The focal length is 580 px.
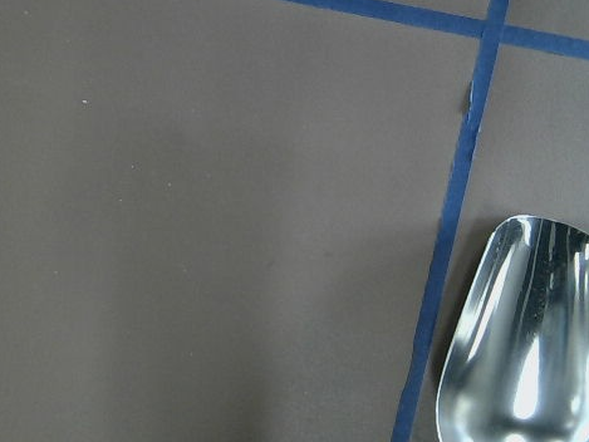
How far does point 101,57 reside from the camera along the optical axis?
1.056 ft

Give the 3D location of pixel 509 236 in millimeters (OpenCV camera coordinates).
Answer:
(115, 8, 310)

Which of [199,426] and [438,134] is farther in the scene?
[199,426]

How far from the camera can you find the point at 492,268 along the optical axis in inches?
12.23

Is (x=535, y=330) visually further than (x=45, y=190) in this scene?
No

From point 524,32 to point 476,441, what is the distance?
0.221 m

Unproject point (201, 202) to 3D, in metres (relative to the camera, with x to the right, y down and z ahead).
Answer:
(-0.052, -0.010, 0.328)

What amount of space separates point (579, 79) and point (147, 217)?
0.250 meters

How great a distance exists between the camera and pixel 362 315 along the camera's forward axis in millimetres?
330

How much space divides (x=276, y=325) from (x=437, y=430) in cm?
10.2

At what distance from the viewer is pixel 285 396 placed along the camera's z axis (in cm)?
33.6

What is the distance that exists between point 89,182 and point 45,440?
15.4cm

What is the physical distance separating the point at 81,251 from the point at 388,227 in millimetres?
175

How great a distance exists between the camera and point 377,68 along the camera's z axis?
316 millimetres

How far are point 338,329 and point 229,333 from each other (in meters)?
0.062

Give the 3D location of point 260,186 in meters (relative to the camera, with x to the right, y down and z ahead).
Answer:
(-0.019, -0.019, 0.325)

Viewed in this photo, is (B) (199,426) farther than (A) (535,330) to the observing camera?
Yes

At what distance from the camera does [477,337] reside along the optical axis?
31.1 cm

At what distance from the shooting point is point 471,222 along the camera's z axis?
0.322 m

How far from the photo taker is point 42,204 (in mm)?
331

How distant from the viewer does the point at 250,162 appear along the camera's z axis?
32.4 centimetres
